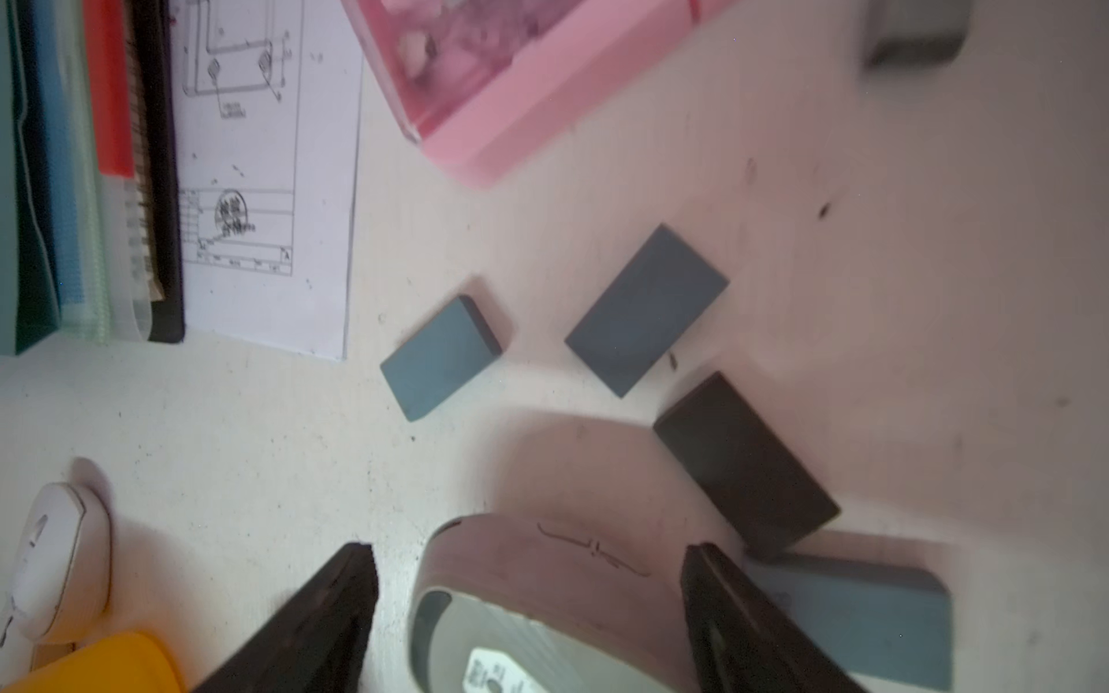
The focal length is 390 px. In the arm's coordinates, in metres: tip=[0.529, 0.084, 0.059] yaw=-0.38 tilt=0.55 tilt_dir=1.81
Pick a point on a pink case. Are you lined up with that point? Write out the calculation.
Pink case: at (479, 133)
Where the gripper would land: (583, 492)
Offset right in the picture ~ -0.034 m
Offset up in the picture ~ 0.117 m
Picture right, in the arm's axes = (cos(yaw), sin(yaw)) = (cos(-0.38), sin(-0.38)) = (0.929, -0.371)
Picture up, in the arm's axes = (-sin(yaw), cos(yaw)) = (0.371, 0.929)
Move = offset right * picture right + offset up * picture up = -0.034 * (0.929, -0.371) + 0.117 * (0.371, 0.929) = (0.012, 0.121) m
Target = tip + move = (0.529, 0.084) + (0.012, 0.121) = (0.541, 0.205) m
Length of the move = sqrt(0.012**2 + 0.121**2) = 0.122 m
Lined up (within 0.02 m)? 0.122 >= 0.02, so no
